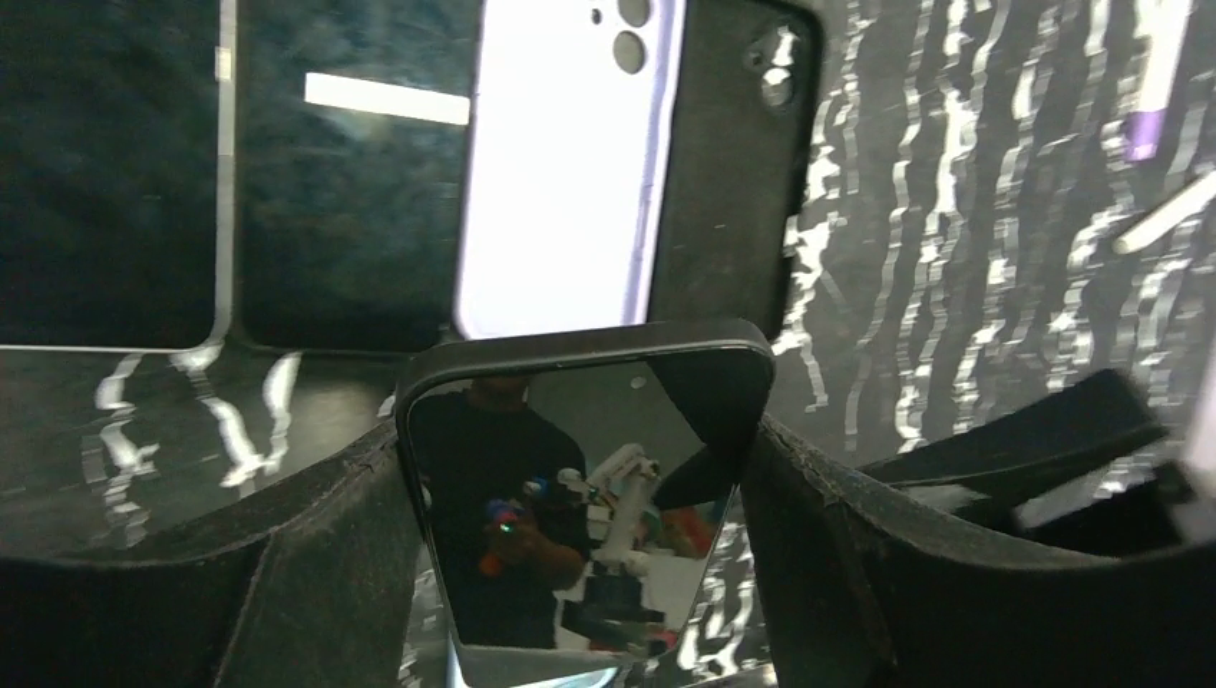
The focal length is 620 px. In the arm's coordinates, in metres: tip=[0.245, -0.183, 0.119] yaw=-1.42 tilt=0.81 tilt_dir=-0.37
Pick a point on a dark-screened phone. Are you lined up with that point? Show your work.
Dark-screened phone: pixel (574, 545)
Spot straight below the gripper: (586, 423)
Offset right in the picture ≈ -0.007 m
Offset up in the picture ≈ -0.027 m
Picture right, in the arm's axes = (cos(yaw), sin(yaw)) = (cos(-1.42), sin(-1.42)) = (0.150, -0.989)
Picture up, in the arm's axes = (-sin(yaw), cos(yaw)) = (0.989, 0.150)
Move = offset right · picture right + offset up · picture up = -0.007 · (0.150, -0.989) + (-0.027) · (0.989, 0.150) = (-0.028, 0.003) m
New position = tip + move = (0.245, -0.183) + (-0.028, 0.003) = (0.217, -0.180) m
Length of the move = √((-0.028)² + 0.003²) = 0.028 m
Lined up (within 0.02 m)? 0.028 ≥ 0.02, so no
